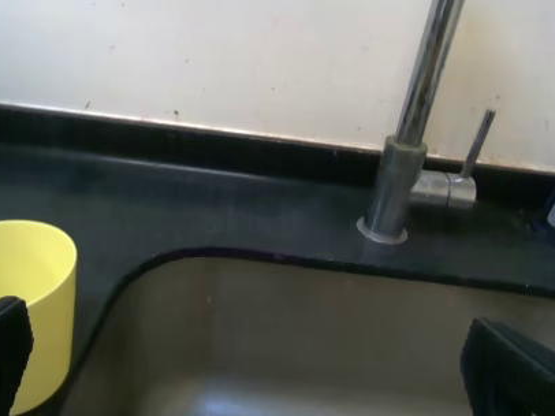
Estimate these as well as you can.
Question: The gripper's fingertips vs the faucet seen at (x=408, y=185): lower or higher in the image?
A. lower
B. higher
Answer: A.

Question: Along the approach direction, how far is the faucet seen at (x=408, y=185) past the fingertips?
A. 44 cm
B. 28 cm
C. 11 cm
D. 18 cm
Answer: B.

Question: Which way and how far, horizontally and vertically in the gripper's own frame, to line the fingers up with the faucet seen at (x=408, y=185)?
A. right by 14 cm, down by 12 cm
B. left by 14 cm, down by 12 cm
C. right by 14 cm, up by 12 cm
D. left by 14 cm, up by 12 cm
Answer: A.

